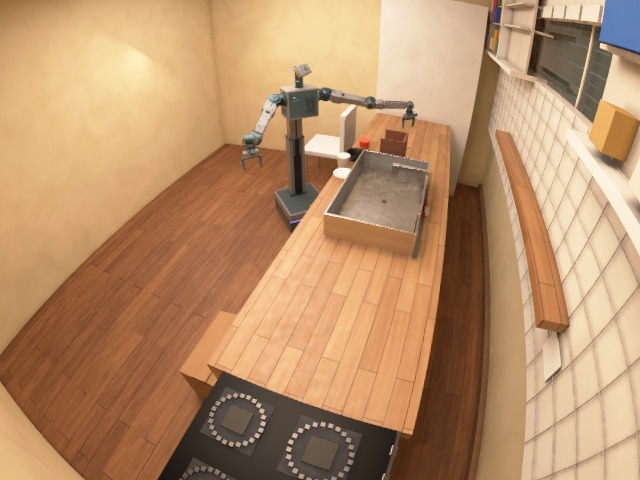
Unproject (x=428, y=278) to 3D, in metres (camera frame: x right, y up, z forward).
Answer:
(0.565, -0.201, 1.627)

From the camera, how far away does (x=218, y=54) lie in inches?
163.61

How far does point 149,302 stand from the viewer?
262.8 centimetres

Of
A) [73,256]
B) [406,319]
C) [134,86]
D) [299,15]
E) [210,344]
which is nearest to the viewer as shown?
[406,319]

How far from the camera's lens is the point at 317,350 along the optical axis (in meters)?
1.321

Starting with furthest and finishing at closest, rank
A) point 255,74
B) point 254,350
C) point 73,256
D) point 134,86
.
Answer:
1. point 255,74
2. point 134,86
3. point 73,256
4. point 254,350

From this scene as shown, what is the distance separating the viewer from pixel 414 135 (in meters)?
3.086

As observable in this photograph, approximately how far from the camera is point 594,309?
2.551 ft

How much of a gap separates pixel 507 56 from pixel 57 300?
4894 mm

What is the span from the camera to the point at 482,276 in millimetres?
2847

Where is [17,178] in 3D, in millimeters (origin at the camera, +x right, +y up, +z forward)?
(-2750, 559, 2019)

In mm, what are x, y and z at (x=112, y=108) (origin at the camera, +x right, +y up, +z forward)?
(-2289, 1451, 2887)

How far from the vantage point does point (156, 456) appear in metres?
1.624

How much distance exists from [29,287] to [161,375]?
1819 millimetres

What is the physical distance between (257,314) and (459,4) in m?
3.373

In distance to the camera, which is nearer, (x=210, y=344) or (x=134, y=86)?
(x=210, y=344)

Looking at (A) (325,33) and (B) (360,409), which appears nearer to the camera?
(B) (360,409)

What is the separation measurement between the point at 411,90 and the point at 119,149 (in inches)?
133.59

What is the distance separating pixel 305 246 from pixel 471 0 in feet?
10.960

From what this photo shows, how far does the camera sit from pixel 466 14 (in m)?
2.525

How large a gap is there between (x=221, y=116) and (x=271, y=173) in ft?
5.038

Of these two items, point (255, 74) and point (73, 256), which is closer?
point (73, 256)

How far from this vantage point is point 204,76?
164.11 inches
